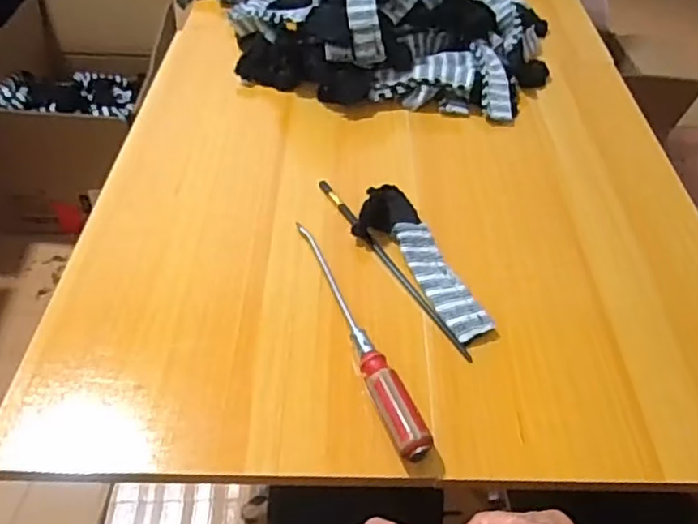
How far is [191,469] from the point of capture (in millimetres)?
419

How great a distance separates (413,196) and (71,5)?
1217mm

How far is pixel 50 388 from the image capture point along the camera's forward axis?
455mm

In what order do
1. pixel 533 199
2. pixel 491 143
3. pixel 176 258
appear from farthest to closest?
1. pixel 491 143
2. pixel 533 199
3. pixel 176 258

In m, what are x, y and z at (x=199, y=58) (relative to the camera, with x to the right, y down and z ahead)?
(-0.184, -0.254, 0.772)

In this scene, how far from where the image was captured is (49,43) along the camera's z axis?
1.45m

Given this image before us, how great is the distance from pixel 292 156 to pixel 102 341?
0.27 m

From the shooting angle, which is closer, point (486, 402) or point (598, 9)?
point (486, 402)

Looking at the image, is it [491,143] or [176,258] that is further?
[491,143]

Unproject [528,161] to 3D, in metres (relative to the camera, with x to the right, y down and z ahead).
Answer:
(0.199, -0.112, 0.668)

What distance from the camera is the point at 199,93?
28.20 inches

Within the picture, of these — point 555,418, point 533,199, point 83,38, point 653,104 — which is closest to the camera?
point 555,418

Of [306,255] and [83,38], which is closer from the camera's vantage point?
[306,255]

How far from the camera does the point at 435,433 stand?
1.456 feet

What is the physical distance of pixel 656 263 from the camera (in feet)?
1.86

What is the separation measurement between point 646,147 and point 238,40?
520 mm

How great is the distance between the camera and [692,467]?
432mm

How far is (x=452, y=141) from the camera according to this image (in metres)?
0.69

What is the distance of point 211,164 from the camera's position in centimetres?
63.5

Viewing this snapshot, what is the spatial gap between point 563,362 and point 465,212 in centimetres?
17.9

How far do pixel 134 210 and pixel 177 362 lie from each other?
17.4cm

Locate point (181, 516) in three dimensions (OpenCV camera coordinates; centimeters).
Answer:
(-23.3, 35.7, 91.4)

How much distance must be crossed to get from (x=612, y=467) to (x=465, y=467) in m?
0.10
